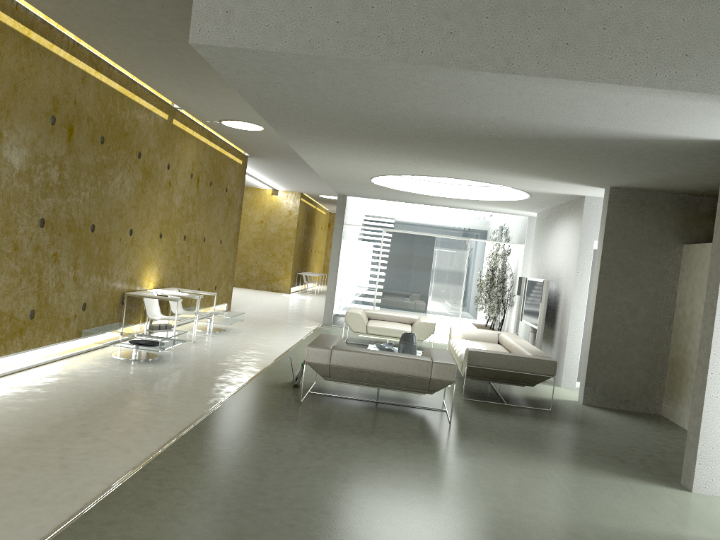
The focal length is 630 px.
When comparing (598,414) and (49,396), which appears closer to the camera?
(49,396)

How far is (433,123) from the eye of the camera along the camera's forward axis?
5374mm

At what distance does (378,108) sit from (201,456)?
9.75 ft

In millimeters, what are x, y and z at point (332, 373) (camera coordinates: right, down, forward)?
(-275, 1021, 6180)

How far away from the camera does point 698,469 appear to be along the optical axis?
479cm

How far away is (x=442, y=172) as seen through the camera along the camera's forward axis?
811 centimetres

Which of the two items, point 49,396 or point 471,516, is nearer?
point 471,516

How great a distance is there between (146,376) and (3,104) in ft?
9.43

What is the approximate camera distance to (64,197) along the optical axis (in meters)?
6.43

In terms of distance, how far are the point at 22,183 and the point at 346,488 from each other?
408 cm

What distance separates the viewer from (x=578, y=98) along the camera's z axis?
13.6ft

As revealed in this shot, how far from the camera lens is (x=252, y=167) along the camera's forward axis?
15.2m

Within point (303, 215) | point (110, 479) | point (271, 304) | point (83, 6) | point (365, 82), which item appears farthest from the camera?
point (303, 215)

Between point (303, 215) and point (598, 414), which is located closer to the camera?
point (598, 414)

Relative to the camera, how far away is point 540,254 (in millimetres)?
11171

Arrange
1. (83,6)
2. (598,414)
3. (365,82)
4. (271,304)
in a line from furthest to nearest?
1. (271,304)
2. (598,414)
3. (83,6)
4. (365,82)

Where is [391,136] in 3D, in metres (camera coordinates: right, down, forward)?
(0.31, -1.31, 6.18)

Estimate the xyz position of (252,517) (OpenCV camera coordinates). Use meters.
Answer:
(-0.59, 1.36, 3.45)

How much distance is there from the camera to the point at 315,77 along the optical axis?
4381mm

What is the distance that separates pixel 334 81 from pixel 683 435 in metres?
5.28

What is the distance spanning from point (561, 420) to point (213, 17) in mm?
5239

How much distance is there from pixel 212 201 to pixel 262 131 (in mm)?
1865

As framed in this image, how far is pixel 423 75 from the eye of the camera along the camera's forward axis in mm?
4049
